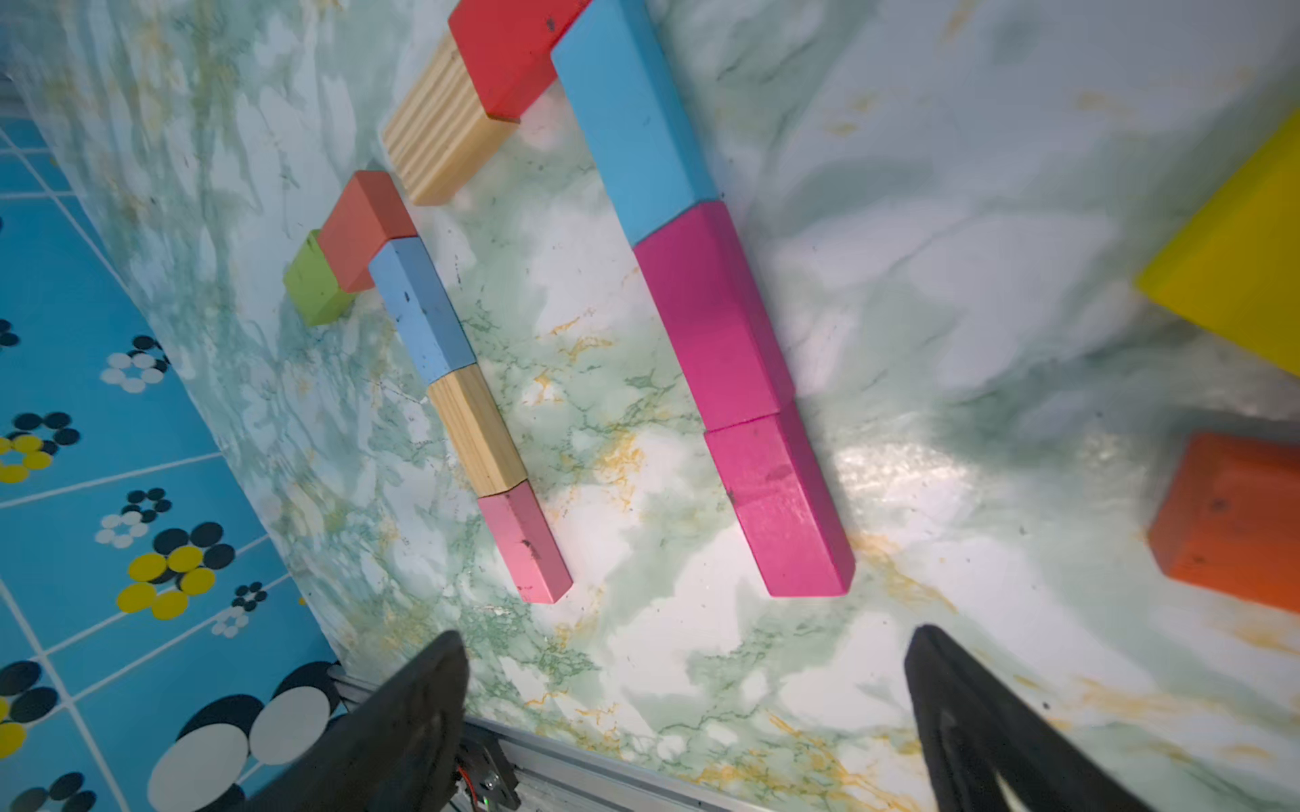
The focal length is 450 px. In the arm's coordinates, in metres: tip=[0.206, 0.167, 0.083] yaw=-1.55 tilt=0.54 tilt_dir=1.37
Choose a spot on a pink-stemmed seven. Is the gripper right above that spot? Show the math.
Pink-stemmed seven: at (479, 429)
Spot straight below the gripper: (773, 509)
Offset right in the picture ≈ -0.146 m
Offset up in the picture ≈ -0.009 m (as if seen from straight overhead; perspective puts the point's pixel above the landing spot)
Picture right, in the arm's axes = (cos(yaw), sin(yaw)) = (cos(-1.55), sin(-1.55)) = (0.021, -1.000)
Picture up, in the arm's axes = (-sin(yaw), cos(yaw)) = (1.000, 0.021)
Move = offset right × picture right + offset up × picture up = -0.146 × (0.021, -1.000) + (-0.009) × (1.000, 0.021) = (-0.012, 0.146) m
Goal = tip + move = (0.206, 0.167) + (-0.012, 0.146) = (0.194, 0.313) m
Length of the move = √((-0.012)² + 0.146²) = 0.146 m
Lined up (within 0.02 m)? 0.146 ≥ 0.02, so no
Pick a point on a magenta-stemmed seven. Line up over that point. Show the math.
Magenta-stemmed seven: at (701, 317)
Spot straight below the gripper: (773, 509)
Offset right in the picture ≈ -0.026 m
Offset up in the picture ≈ 0.055 m
Picture right, in the arm's axes = (cos(yaw), sin(yaw)) = (cos(-1.55), sin(-1.55)) = (0.021, -1.000)
Picture up, in the arm's axes = (-sin(yaw), cos(yaw)) = (1.000, 0.021)
Move = offset right × picture right + offset up × picture up = -0.026 × (0.021, -1.000) + 0.055 × (1.000, 0.021) = (0.054, 0.027) m
Goal = tip + move = (0.206, 0.167) + (0.054, 0.027) = (0.260, 0.194) m
Length of the move = √(0.054² + 0.027²) = 0.060 m
Already lined up (within 0.02 m)? 0.060 ≥ 0.02, so no
